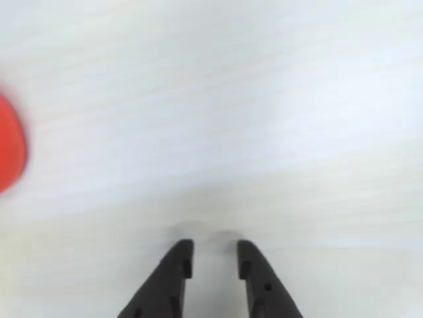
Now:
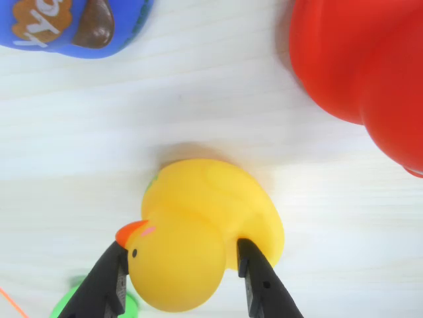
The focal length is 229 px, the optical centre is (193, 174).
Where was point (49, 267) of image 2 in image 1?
out of view
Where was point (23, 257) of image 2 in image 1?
out of view
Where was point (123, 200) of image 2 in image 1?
out of view
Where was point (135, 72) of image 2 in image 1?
out of view
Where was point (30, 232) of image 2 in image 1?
out of view
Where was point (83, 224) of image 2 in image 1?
out of view
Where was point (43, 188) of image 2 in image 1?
out of view
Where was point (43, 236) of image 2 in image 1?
out of view
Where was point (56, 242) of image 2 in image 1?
out of view
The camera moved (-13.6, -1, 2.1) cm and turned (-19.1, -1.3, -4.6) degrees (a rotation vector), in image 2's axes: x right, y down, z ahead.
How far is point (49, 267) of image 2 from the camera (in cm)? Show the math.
Same point in image 1: out of view, so can't triangulate
Estimated depth ≈ 18.7 cm
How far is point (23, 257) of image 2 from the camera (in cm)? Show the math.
Same point in image 1: out of view, so can't triangulate
Estimated depth ≈ 18.9 cm
